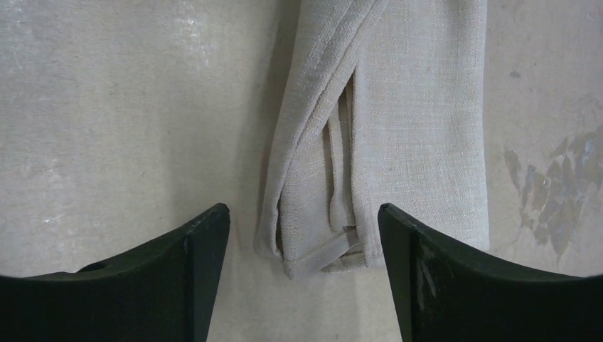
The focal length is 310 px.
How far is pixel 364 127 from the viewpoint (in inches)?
6.80

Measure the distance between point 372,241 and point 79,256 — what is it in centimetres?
14.4

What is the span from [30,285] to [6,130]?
115 mm

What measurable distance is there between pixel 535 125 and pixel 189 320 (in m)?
0.260

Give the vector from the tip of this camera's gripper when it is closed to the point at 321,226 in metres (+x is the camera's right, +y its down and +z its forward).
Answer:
(0.009, 0.012, 0.021)

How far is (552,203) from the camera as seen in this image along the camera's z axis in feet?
0.809

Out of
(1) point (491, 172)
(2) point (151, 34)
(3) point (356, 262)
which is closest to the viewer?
(2) point (151, 34)

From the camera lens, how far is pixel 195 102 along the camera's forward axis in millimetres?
144

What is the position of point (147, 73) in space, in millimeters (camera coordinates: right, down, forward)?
(-71, -45, 136)

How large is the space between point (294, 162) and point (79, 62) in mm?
101

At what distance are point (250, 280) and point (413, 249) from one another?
95 millimetres

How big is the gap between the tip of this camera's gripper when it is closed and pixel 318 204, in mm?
21

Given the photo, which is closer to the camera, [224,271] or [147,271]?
[147,271]

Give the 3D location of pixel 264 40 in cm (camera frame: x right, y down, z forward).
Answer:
(-2.1, -6.7, 15.2)

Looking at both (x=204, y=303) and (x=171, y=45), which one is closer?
(x=204, y=303)

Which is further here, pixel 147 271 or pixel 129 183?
pixel 129 183

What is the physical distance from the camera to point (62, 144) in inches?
5.03

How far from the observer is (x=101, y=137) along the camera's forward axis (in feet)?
0.435

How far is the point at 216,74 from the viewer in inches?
5.75

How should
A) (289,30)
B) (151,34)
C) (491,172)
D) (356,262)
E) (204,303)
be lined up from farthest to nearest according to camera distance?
1. (491,172)
2. (356,262)
3. (289,30)
4. (151,34)
5. (204,303)

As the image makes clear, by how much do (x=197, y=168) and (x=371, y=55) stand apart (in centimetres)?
11.3

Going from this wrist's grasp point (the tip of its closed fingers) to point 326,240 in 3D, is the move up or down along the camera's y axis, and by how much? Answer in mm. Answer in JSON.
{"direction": "down", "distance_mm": 21}

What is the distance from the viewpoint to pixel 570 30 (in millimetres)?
231

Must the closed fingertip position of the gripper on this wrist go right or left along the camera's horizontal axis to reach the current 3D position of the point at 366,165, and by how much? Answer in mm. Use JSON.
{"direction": "right", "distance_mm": 35}

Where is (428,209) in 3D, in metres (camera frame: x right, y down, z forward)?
(0.077, 0.021, 0.197)

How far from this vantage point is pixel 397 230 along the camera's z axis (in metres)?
0.120

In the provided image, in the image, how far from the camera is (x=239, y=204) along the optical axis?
15.7 centimetres
